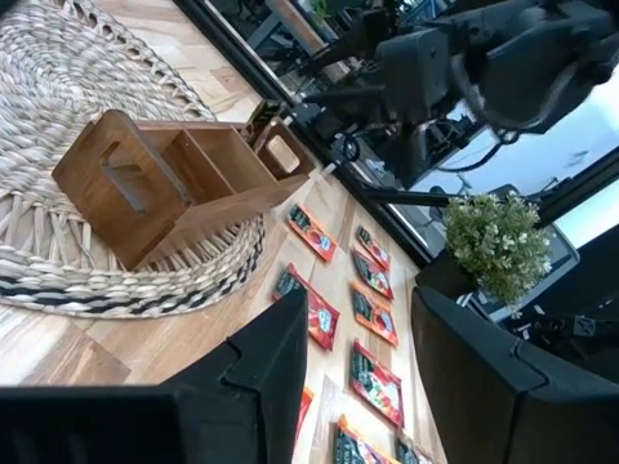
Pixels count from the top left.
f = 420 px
Seen from the camera, the spot at (237, 50) lies at a depth of 70.4 centimeters.
Between the spot at (578, 275) and the spot at (471, 343), the one lying at greater depth is the spot at (578, 275).
The spot at (168, 271) sits 28.7 centimeters from the camera.
Of the spot at (141, 268) and the spot at (472, 219), the camera is closer to the spot at (141, 268).
The distance between the lens and the spot at (98, 130) is 24.2 centimeters.
